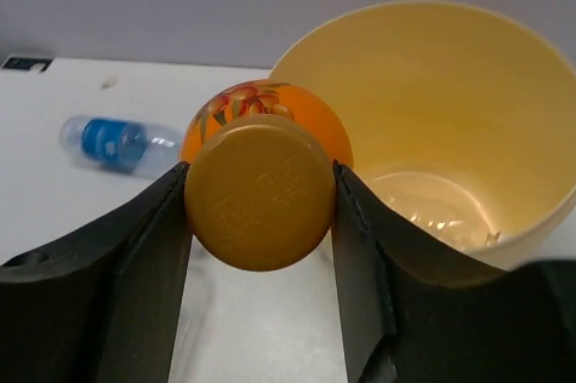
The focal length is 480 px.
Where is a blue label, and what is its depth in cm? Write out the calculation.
Position in the image: (115, 144)
Edge pixels: (81, 140), (146, 147)
Apparent size = sqrt((146 - 81)^2 + (147 - 140)^2) = 65 px
Actual size: about 8.9 cm
Depth = focal length * actual size / apparent size = 480 * 8.9 / 65 = 65.7 cm
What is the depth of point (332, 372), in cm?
46.8
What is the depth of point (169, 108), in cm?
73.9
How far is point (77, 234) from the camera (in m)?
0.09
